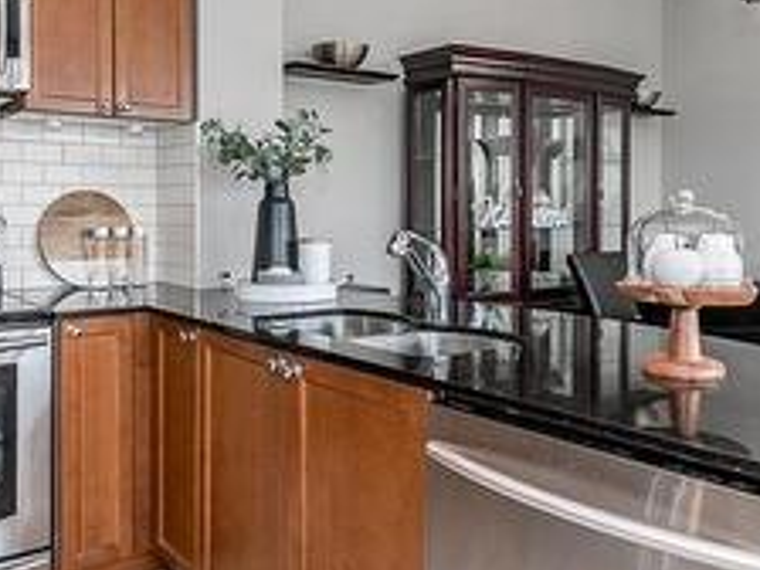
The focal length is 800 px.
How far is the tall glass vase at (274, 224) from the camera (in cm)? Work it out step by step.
Opposite edges: (275, 180), (274, 279)
Actual span ≈ 34.4 cm
Span in pixels = sqrt((275 - 274)^2 + (279 - 180)^2) = 99 px
Distance from the camera = focal length * actual span / span in pixels = 800 * 34.4 / 99 = 278.0 cm
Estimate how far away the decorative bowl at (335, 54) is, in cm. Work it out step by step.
Opposite edges: (310, 50), (367, 58)
Actual span ≈ 26.2 cm
Span in pixels = sqrt((367 - 310)^2 + (58 - 50)^2) = 58 px
Distance from the camera = focal length * actual span / span in pixels = 800 * 26.2 / 58 = 361.4 cm
